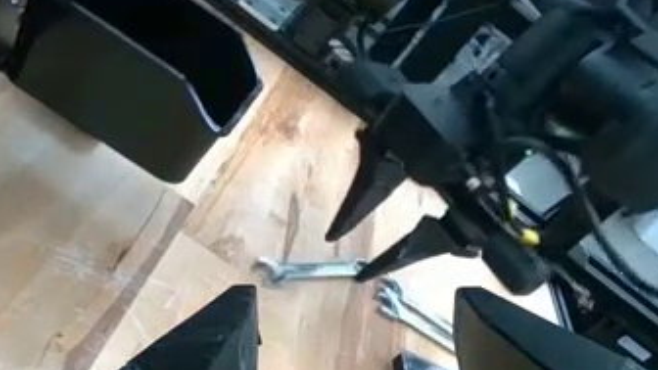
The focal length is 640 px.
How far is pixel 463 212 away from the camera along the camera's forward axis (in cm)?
37.0

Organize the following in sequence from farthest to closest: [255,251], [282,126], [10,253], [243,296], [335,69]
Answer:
[335,69]
[282,126]
[255,251]
[10,253]
[243,296]

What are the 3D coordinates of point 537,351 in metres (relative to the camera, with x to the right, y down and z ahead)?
(0.026, 0.021, 0.079)

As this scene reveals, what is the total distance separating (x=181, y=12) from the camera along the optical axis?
35.9cm

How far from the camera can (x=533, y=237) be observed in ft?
1.19

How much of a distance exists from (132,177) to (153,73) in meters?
0.11

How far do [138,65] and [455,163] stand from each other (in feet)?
0.55

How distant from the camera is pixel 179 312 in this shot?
12.37 inches

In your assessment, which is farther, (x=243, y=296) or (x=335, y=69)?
(x=335, y=69)

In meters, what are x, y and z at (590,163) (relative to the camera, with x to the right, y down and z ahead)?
(0.129, -0.010, 0.321)

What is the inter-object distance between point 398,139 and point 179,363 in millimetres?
295

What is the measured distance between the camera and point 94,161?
354 millimetres

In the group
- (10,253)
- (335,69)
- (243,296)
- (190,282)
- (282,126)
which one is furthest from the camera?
(335,69)

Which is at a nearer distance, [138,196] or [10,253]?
[10,253]

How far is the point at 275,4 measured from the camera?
0.69 metres

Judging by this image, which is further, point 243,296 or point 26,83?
point 26,83

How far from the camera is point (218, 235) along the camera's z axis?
0.38 meters

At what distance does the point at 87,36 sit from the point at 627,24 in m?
0.26

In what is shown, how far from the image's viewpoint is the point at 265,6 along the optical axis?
0.68 metres

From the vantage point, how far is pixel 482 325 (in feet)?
0.30

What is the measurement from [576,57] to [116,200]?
0.833 ft

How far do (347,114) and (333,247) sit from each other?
224 millimetres

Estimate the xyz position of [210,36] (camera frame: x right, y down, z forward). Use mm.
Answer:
(-68, -84, 360)
